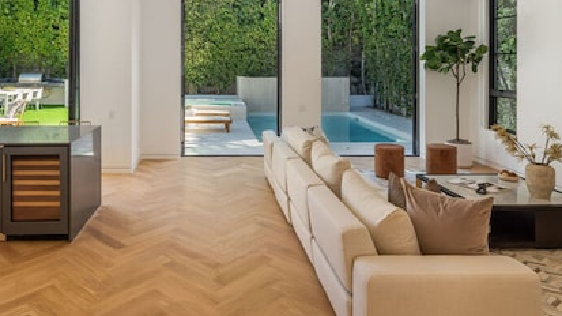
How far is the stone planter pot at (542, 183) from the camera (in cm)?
388.5
